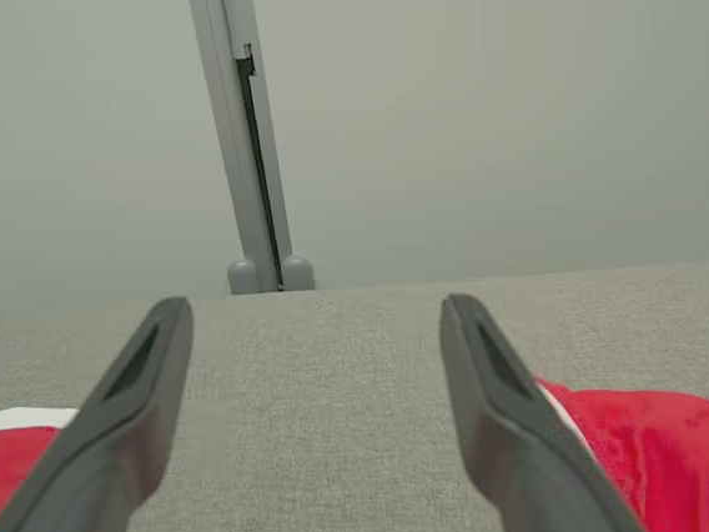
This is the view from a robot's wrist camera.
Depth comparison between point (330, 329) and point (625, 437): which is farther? Point (330, 329)
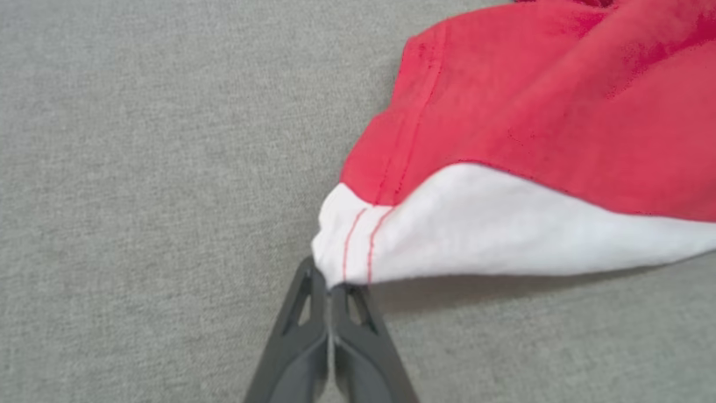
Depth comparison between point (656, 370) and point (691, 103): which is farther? Point (691, 103)
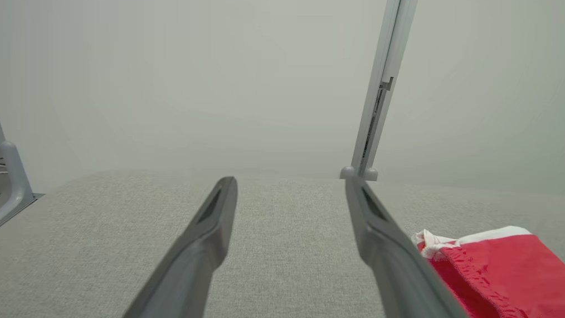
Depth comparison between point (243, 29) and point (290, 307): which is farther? Point (243, 29)
